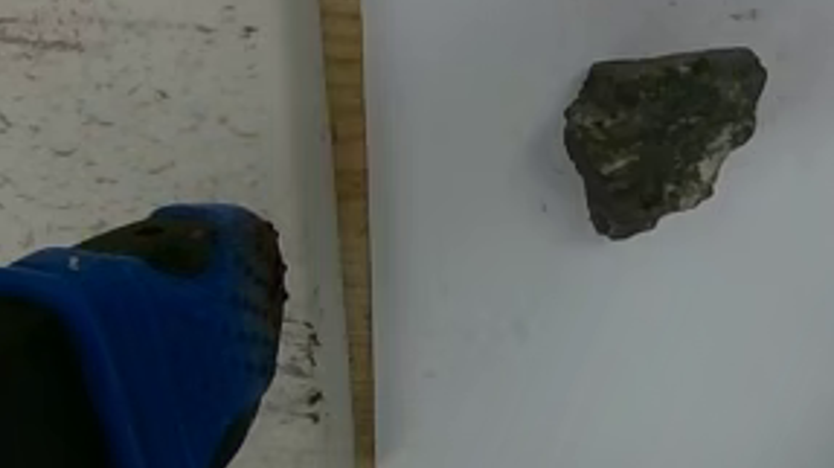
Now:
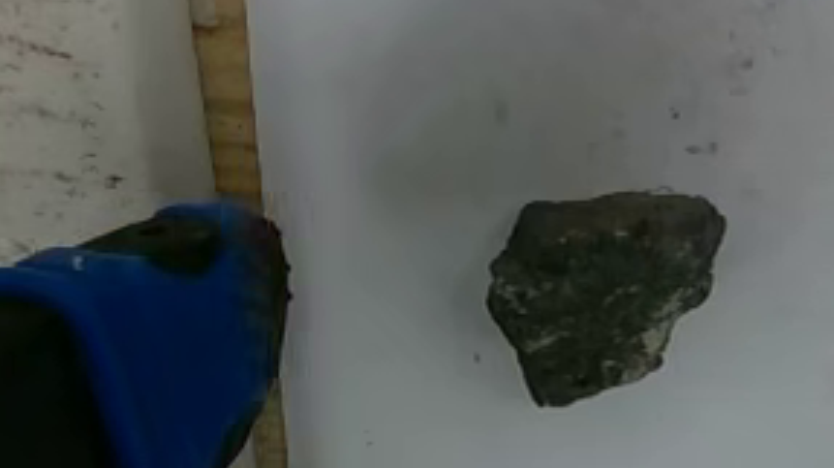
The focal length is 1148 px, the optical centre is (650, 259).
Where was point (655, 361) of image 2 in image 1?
[707, 190]
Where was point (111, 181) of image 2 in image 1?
[246, 31]
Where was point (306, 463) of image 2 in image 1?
[389, 308]
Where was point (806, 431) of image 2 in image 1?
[829, 273]
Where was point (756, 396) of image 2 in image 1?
[787, 241]
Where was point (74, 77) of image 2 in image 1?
out of view
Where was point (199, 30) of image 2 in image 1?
out of view
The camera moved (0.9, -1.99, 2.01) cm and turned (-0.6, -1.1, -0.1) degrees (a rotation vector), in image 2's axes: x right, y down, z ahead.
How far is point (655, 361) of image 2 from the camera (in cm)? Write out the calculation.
Match in image 1: (707, 190)
Lens distortion: small
Corrected for the turn = (707, 190) rotated by (0.6, 1.1, 0.1) degrees = (729, 178)
Shift in y = 178 - 361 = -183 px
Pixels from centre = 178 - 259 = -81 px
Depth = (focal length × move down - pixels from centre × move ahead) / shift = (1148 × (-1.99) - (-81) × 2.01) / (-183) = (-2284.52 - (-162.81)) / (-183) = -2121.71 / (-183) = 11.6 cm
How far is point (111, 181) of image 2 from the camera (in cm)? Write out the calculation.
Match in image 1: (246, 31)
Lens distortion: small
Corrected for the turn = (246, 31) rotated by (0.6, 1.1, 0.1) degrees = (270, 19)
Shift in y = 19 - 181 = -162 px
Pixels from centre = 19 - 259 = -240 px
Depth = (focal length × move down - pixels from centre × move ahead) / shift = (1148 × (-1.99) - (-240) × 2.01) / (-162) = (-2284.52 - (-482.4)) / (-162) = -1802.12 / (-162) = 11.1 cm
